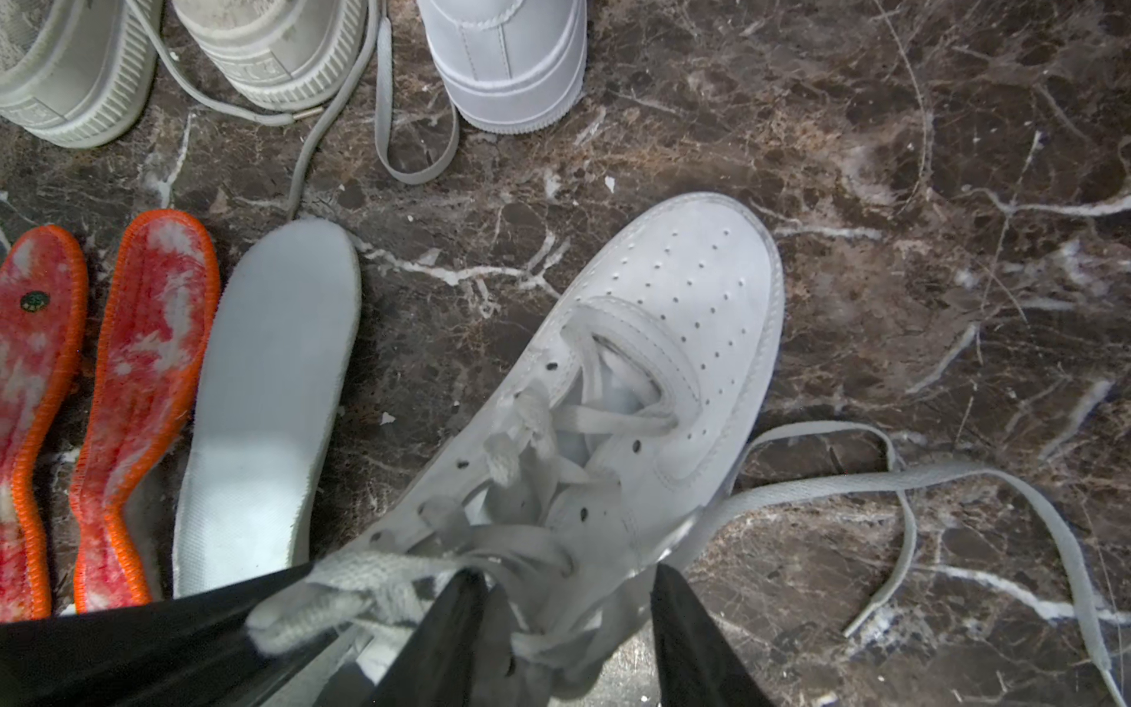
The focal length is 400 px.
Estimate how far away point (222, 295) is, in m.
0.213
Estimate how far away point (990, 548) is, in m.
0.170
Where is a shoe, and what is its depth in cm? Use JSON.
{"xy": [508, 48], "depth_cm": 16.0}
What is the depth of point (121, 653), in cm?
7.4
